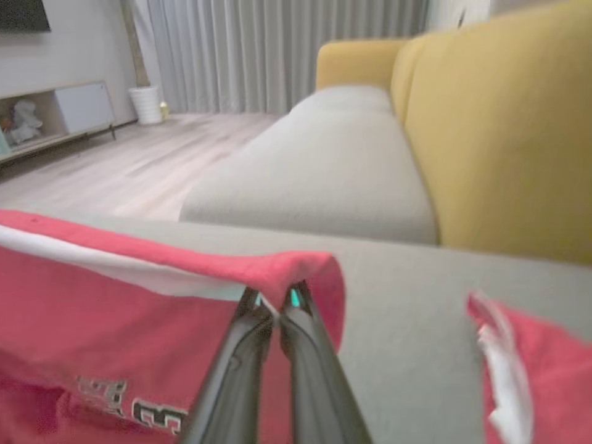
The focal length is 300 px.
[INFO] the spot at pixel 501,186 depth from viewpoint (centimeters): 48.1
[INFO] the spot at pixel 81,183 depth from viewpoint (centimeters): 175.2
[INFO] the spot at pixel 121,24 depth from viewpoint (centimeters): 307.4
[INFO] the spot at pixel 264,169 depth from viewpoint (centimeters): 75.1
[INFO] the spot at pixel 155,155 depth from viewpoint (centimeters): 222.6
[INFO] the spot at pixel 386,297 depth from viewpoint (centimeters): 32.1
